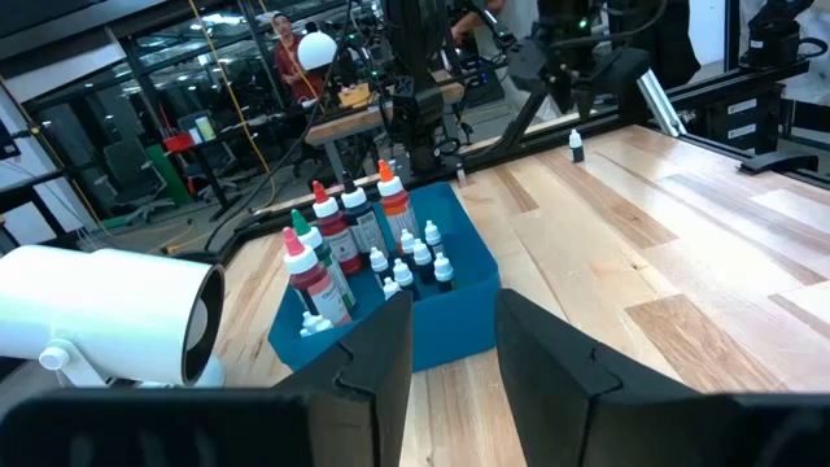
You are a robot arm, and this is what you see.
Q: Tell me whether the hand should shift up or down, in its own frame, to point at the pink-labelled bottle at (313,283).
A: down
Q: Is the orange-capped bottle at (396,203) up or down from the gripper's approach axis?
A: down
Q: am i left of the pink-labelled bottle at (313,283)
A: no
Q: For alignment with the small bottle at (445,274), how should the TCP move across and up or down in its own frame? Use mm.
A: right 14 mm, down 115 mm
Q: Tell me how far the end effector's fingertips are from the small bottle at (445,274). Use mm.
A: approx. 292 mm
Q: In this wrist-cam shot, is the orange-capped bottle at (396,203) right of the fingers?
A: no
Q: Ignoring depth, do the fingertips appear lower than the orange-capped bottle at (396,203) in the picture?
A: yes
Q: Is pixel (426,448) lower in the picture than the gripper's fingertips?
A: yes
